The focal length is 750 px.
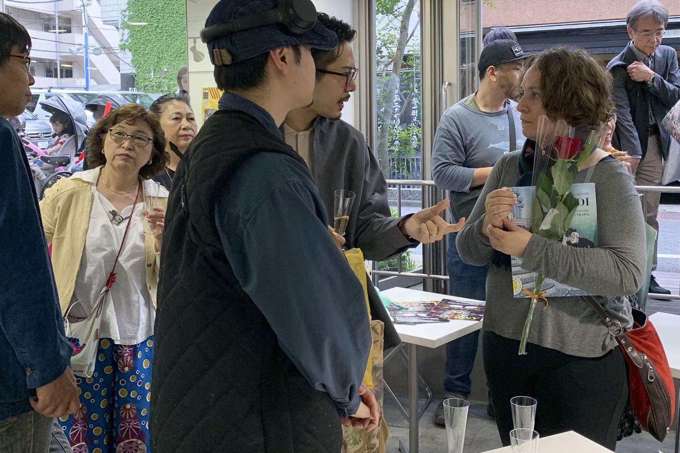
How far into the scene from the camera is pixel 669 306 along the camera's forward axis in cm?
492

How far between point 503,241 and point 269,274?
0.91 metres

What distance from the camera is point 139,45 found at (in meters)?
6.18

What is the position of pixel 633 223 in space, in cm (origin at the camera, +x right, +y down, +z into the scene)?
(78, -1, 194)

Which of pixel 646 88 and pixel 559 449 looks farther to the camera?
pixel 646 88

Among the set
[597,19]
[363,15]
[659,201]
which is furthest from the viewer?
[597,19]

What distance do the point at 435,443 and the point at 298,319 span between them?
2.90 m

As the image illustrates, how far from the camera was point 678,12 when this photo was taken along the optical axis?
36.5 feet

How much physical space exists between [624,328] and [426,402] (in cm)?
258

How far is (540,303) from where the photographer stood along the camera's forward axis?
79.1 inches

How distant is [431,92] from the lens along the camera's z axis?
18.0 feet

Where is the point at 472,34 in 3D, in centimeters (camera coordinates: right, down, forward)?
(99, -144, 551)

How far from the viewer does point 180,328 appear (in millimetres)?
1340

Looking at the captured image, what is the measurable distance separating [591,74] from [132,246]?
1784 millimetres

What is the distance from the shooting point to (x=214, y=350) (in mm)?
1309

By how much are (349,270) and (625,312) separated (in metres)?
1.04

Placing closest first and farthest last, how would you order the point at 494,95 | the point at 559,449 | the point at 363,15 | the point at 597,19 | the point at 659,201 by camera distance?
the point at 559,449 → the point at 494,95 → the point at 659,201 → the point at 363,15 → the point at 597,19

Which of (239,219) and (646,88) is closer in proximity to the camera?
(239,219)

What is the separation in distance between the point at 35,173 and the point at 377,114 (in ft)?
9.45

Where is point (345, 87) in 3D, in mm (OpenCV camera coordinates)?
(18, -416, 2223)

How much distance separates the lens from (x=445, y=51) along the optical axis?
542cm

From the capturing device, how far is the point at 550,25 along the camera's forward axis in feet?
39.2
